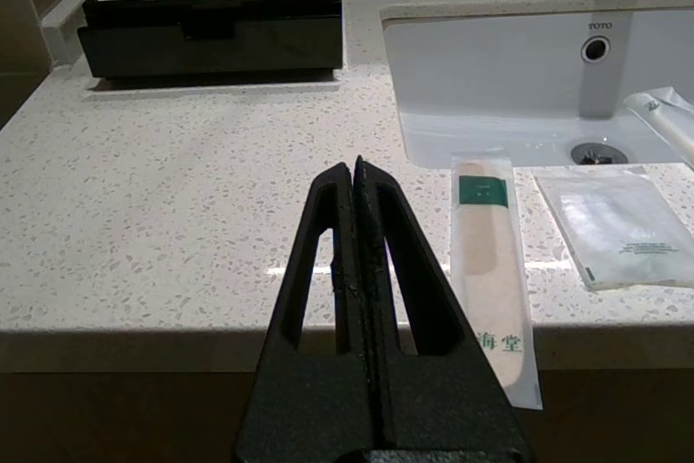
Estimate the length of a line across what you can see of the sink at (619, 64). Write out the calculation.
True size ≈ 15.2 cm
Edge pixels: (618, 11), (623, 153)
Size in pixels = √((623 - 618)² + (153 - 11)²) = 142 px
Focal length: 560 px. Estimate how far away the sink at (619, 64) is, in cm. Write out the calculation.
Depth = focal length × true size / size in pixels = 560 × 15.2 / 142 = 59.9 cm
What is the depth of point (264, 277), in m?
0.312
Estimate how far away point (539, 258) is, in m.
0.309
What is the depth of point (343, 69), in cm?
51.2
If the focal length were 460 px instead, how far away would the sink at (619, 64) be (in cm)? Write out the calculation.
Depth = focal length × true size / size in pixels = 460 × 15.2 / 142 = 49.2 cm
